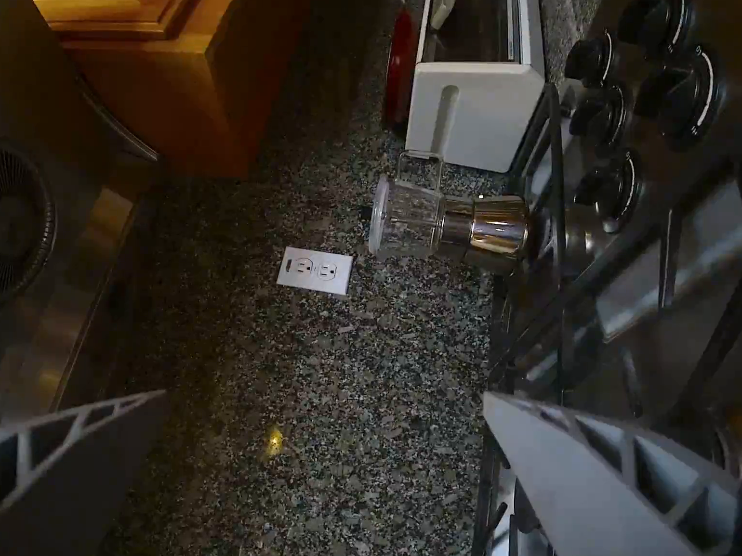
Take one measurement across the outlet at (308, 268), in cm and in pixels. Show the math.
True span ≈ 11.1 cm
Edges: (281, 264), (348, 276)
Span in pixels = √((348 − 281)² + (276 − 264)²) = 68 px
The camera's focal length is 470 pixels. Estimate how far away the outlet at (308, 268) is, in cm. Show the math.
Depth = focal length × true span / span in pixels = 470 × 11.1 / 68 = 76.7 cm
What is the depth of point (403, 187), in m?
0.558
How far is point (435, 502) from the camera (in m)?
0.597
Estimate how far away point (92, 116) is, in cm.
71.0
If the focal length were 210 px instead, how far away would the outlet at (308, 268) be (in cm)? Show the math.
Depth = focal length × true span / span in pixels = 210 × 11.1 / 68 = 34.3 cm
